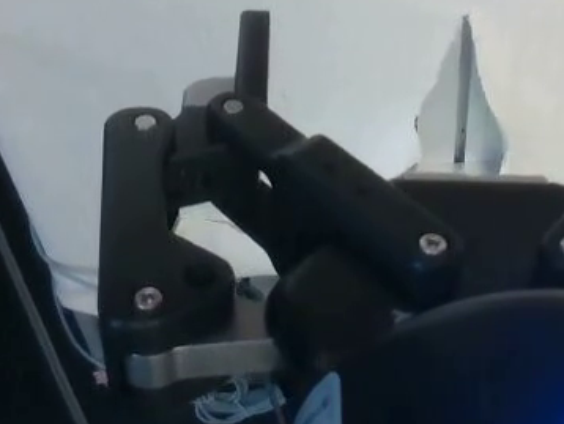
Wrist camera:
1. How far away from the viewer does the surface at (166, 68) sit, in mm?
It's 733 mm away.
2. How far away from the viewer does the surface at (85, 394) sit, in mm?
It's 1134 mm away.
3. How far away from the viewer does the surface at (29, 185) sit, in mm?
It's 845 mm away.
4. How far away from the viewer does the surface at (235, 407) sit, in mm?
It's 1060 mm away.
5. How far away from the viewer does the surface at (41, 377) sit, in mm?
It's 1163 mm away.
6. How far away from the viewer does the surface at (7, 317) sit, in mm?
It's 1222 mm away.
